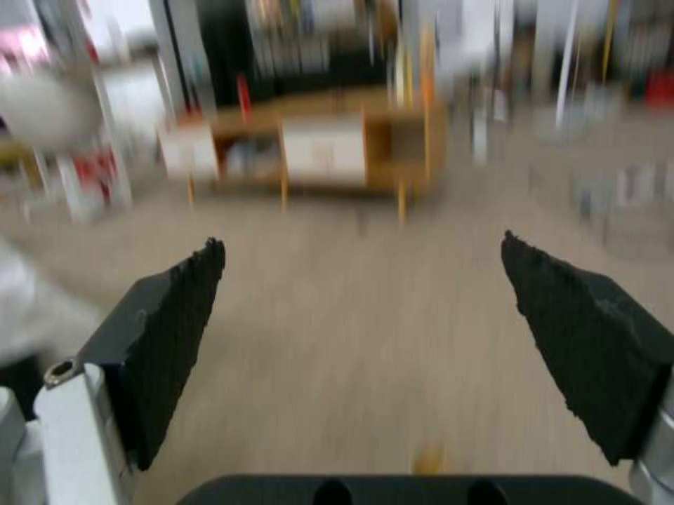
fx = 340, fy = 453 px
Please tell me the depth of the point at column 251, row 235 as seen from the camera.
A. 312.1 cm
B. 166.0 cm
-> B
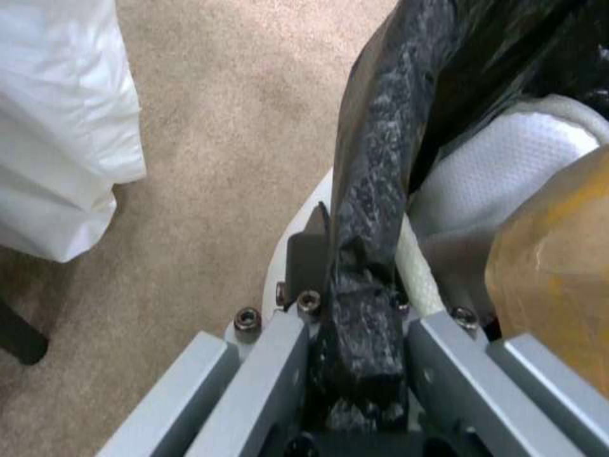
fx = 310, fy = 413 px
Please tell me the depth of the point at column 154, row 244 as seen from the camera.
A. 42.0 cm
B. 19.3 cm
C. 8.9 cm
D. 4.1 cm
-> A
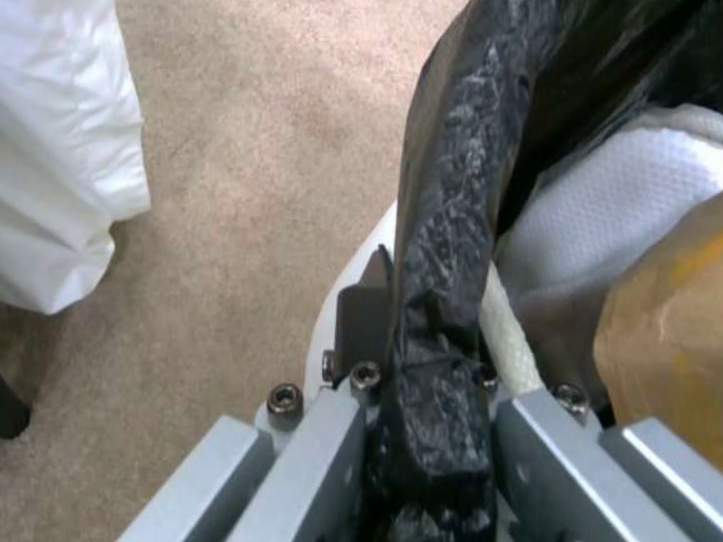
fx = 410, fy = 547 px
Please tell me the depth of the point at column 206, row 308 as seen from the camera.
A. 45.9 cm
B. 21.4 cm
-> A
